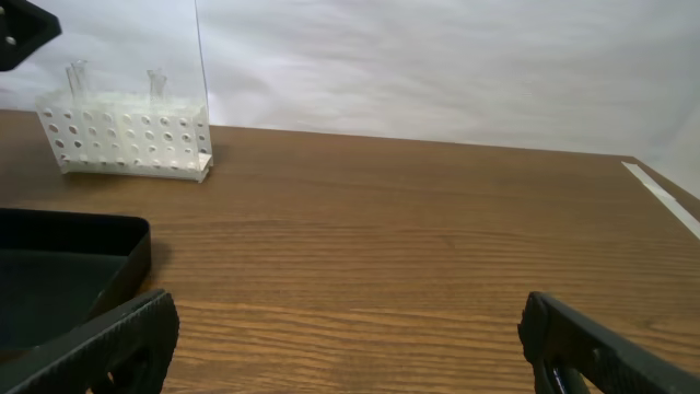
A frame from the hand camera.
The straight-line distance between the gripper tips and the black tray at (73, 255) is 13.8 inches.
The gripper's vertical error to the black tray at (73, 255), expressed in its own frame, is 5.1 inches down.
